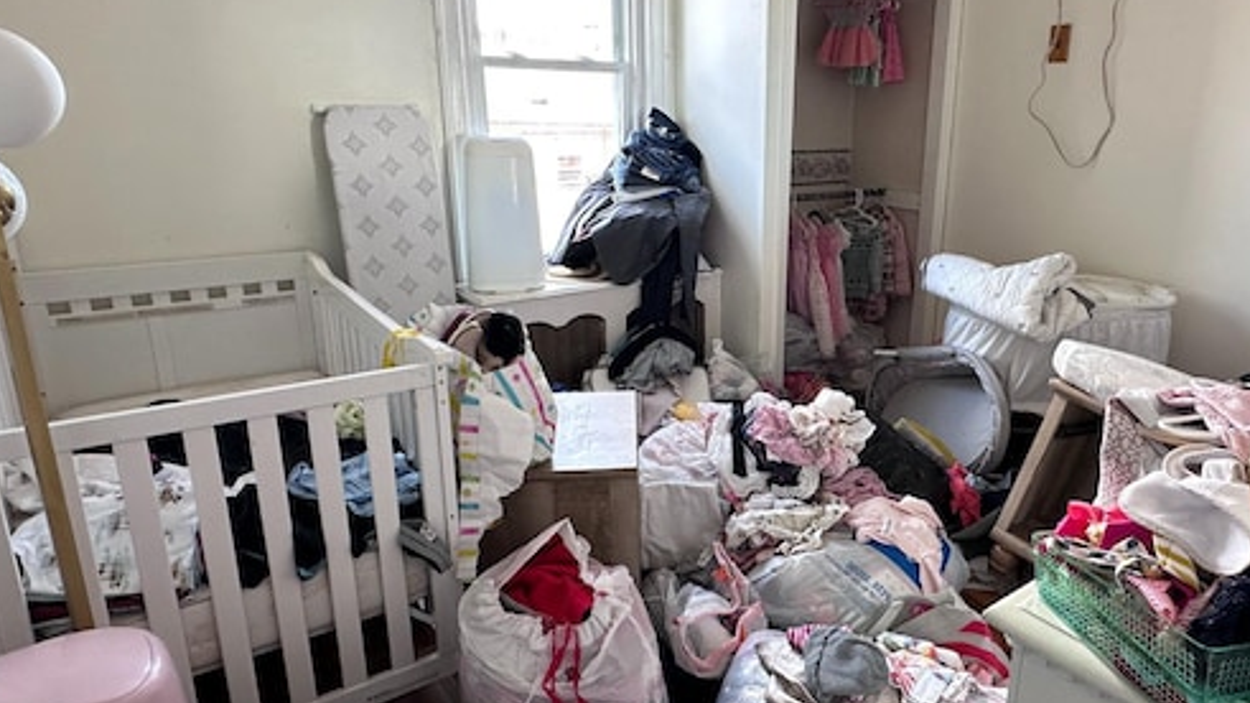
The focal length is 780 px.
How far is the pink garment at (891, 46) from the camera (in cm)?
335.5
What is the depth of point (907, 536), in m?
2.035
